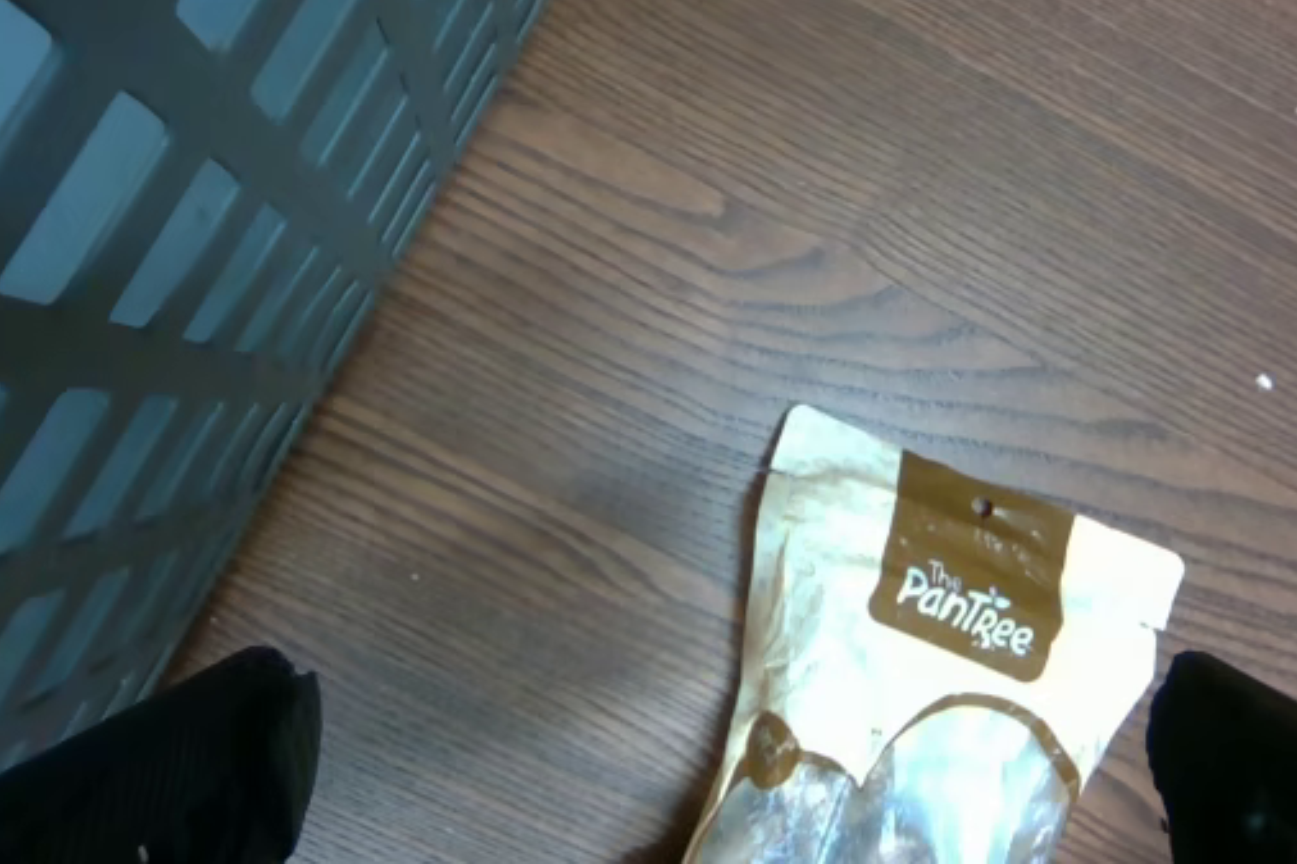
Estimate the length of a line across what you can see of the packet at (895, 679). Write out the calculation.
True size ≈ 13.2 cm
Edge pixels: (748, 635), (1106, 744)
Apparent size = sqrt((1106 - 748)^2 + (744 - 635)^2) = 374 px
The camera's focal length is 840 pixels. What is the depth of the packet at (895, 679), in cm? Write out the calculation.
Depth = focal length * true size / apparent size = 840 * 13.2 / 374 = 29.6 cm
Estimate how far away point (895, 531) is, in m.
0.278
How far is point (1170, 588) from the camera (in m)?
0.305
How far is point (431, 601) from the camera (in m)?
0.278
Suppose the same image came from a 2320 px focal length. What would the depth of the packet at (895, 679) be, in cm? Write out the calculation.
Depth = focal length * true size / apparent size = 2320 * 13.2 / 374 = 81.9 cm
